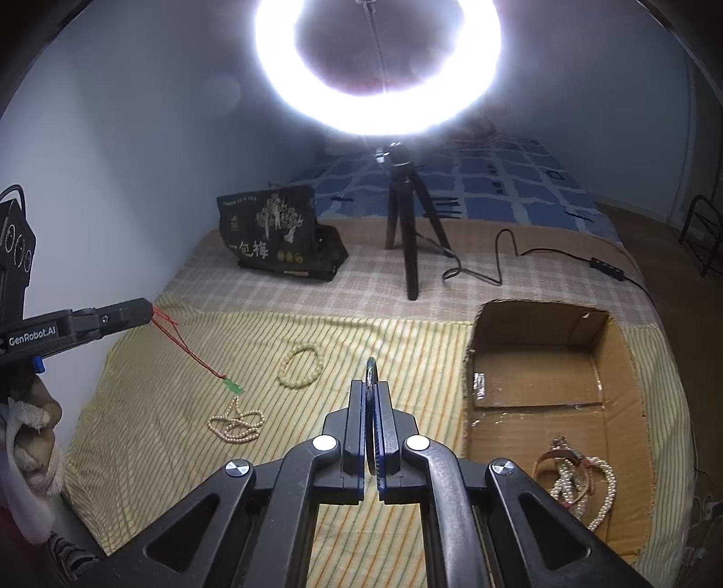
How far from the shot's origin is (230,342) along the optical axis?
0.37m

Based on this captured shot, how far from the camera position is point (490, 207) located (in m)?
0.55

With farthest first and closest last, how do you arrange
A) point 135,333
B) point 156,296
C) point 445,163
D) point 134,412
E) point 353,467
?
point 445,163 → point 156,296 → point 135,333 → point 134,412 → point 353,467

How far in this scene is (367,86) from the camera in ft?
0.77

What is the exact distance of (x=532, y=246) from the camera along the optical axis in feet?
1.34

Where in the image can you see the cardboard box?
(628, 362)

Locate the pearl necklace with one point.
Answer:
(236, 423)

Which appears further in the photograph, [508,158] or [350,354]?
[508,158]

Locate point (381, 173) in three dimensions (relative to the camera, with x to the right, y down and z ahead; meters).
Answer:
(0.052, -0.437, 0.781)

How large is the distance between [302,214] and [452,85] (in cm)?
26.4

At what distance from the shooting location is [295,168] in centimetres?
95.5

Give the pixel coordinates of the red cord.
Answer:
(188, 351)

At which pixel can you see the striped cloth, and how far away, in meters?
(158,407), 0.310 meters

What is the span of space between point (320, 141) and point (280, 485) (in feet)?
4.03

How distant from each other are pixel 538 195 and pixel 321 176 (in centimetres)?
69.7

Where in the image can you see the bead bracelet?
(301, 364)

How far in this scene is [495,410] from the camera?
0.24 meters

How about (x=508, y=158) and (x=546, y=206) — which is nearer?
(x=546, y=206)

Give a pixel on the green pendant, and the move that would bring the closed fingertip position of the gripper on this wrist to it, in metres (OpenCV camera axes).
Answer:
(233, 387), offset (-0.169, 0.057, 0.193)

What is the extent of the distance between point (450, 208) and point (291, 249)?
366mm

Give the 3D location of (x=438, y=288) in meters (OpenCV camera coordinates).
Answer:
(0.103, -0.036, 0.380)

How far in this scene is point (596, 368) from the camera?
0.23 meters

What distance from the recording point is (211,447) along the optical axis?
266 millimetres
